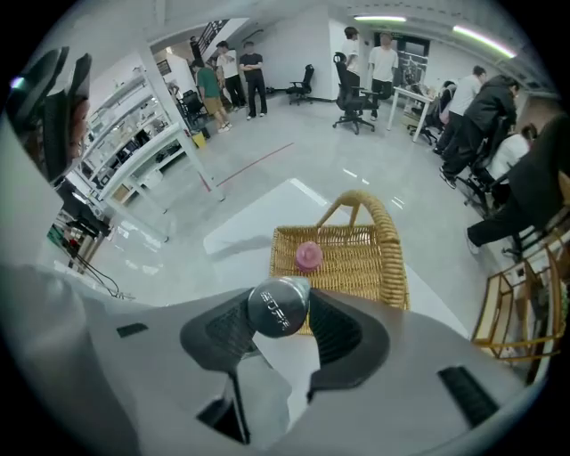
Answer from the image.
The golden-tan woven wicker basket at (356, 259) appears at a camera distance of 0.203 m.
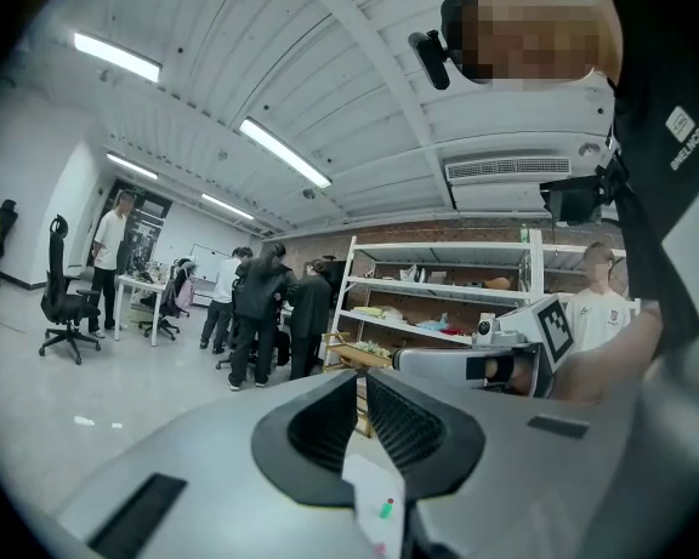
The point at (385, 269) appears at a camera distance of 2.694 m.
